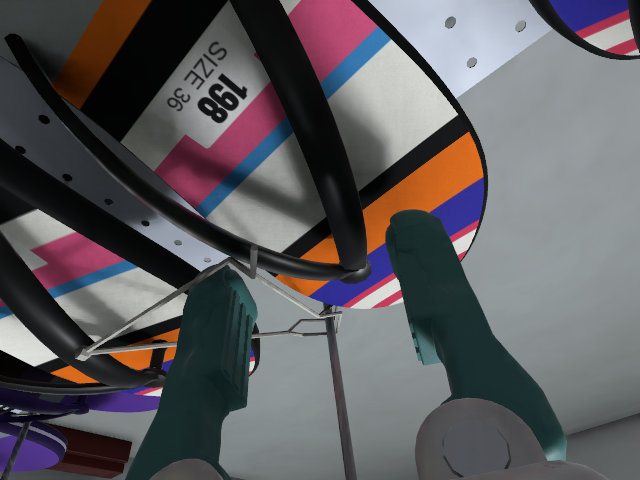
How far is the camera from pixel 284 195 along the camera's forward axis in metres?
0.130

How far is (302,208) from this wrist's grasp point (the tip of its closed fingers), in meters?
0.024

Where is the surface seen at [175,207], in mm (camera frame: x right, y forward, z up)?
(-35, 96, 8)

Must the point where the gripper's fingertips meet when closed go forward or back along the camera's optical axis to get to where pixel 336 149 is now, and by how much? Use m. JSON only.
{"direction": "back", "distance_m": 0.034}

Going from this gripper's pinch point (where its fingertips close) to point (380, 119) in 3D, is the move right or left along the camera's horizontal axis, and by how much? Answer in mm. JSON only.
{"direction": "right", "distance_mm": 18}

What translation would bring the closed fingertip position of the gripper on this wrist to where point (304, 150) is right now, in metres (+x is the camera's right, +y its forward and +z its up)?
(-0.003, -0.037, 0.029)

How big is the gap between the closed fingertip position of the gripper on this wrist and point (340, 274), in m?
0.008

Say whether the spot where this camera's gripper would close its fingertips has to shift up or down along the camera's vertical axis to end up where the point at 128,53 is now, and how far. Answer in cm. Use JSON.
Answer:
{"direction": "up", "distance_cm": 5.4}

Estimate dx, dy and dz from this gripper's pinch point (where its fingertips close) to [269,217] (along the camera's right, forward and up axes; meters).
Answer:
(-0.017, 0.013, 0.017)

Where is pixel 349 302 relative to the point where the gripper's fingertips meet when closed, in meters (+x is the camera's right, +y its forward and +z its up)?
(0.014, 0.052, -0.019)

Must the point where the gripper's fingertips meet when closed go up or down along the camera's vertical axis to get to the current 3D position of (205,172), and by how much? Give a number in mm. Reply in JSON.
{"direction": "up", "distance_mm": 30}

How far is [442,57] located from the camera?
20.0 cm

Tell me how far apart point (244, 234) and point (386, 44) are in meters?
0.076

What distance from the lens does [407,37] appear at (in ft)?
0.628

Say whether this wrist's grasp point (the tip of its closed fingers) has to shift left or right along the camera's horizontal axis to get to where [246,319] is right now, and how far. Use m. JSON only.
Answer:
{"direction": "left", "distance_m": 0.021}

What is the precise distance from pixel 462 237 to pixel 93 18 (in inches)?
5.24

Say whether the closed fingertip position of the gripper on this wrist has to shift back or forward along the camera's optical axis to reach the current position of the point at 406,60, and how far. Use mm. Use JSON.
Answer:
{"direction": "back", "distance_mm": 20}

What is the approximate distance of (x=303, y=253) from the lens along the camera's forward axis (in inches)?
5.92

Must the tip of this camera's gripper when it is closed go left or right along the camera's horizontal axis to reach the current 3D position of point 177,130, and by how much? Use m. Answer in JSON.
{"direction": "left", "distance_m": 0.039}
